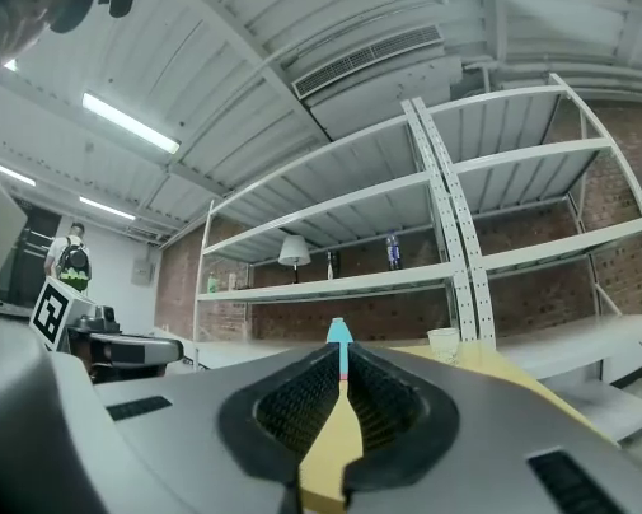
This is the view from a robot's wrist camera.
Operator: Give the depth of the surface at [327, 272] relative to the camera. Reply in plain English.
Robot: The depth at the surface at [327, 272] is 1.67m.
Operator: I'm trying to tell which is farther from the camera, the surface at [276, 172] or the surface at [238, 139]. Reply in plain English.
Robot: In this photo, of the surface at [276, 172] and the surface at [238, 139], the more distant one is the surface at [238, 139].
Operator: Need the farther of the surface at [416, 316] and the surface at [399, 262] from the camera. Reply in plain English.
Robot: In this photo, of the surface at [416, 316] and the surface at [399, 262], the more distant one is the surface at [416, 316].
